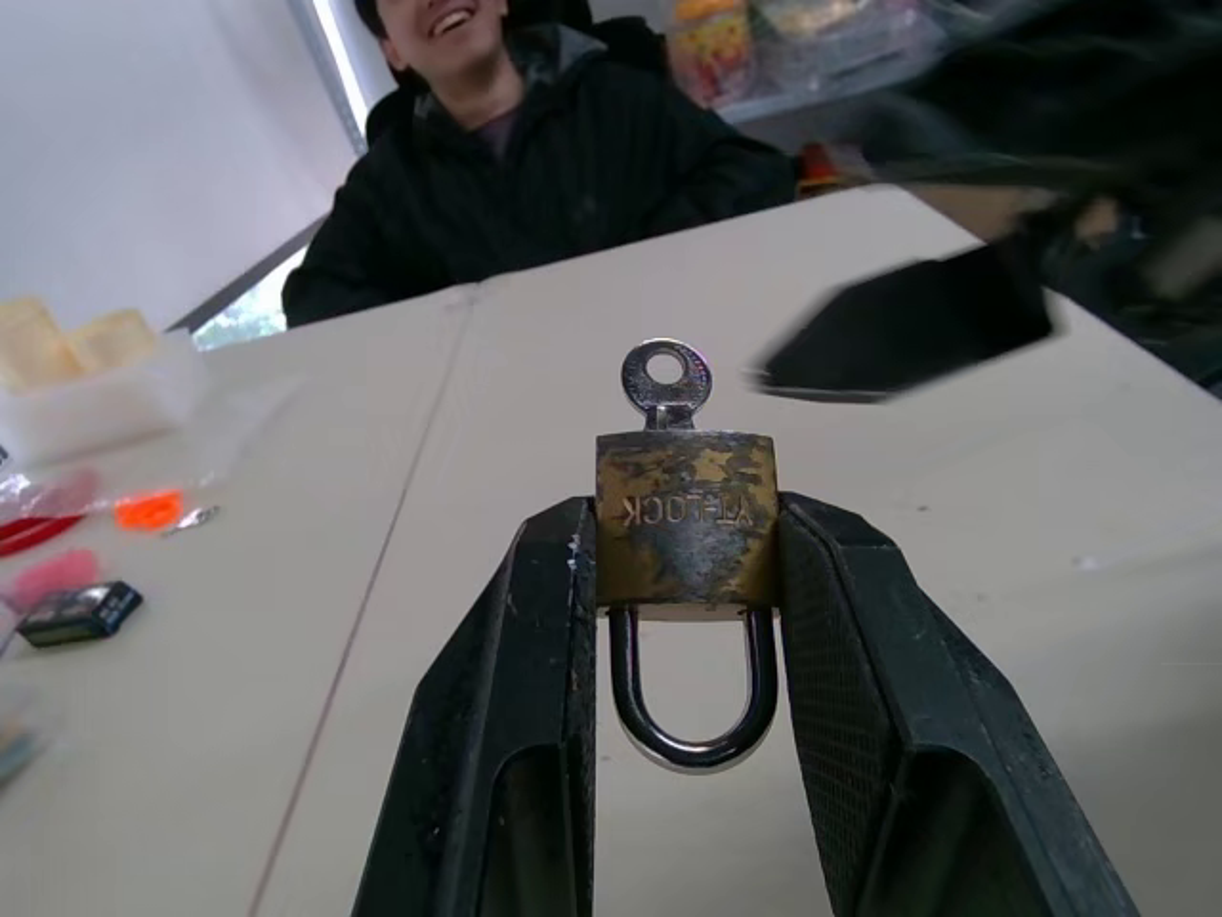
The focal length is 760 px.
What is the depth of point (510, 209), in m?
0.872
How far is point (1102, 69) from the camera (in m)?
0.116
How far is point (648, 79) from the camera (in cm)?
89.7
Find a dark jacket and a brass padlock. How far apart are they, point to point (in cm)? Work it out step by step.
Dark jacket: pixel (613, 161), depth ~ 87.0 cm
Brass padlock: pixel (684, 497), depth ~ 9.3 cm
Gap in the image plane ~ 35.2 cm
Depth gap = 87.0 - 9.3 = 77.7 cm
Distance = sqrt(gap in the image plane**2 + depth gap**2) = sqrt(35.2**2 + 77.7**2) = 85.3 cm
